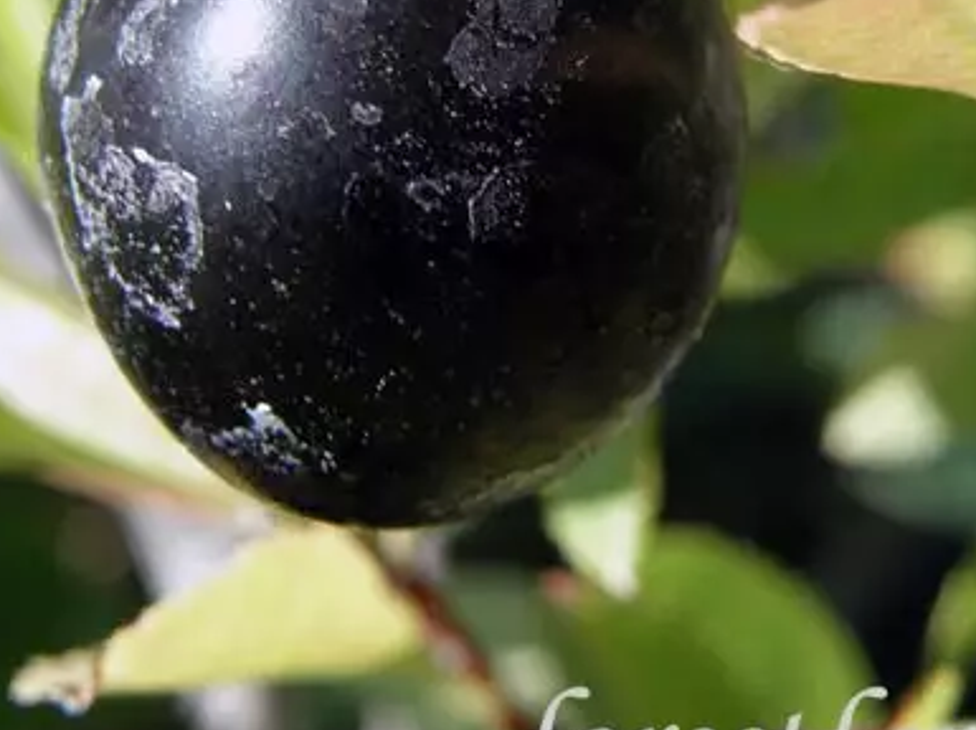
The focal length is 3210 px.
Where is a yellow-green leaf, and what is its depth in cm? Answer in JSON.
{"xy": [244, 627], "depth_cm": 9.1}
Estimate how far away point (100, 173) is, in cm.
7.3
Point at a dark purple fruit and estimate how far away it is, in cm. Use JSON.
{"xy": [396, 145], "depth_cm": 7.1}
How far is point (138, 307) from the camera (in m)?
0.074
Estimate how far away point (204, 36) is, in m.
0.071
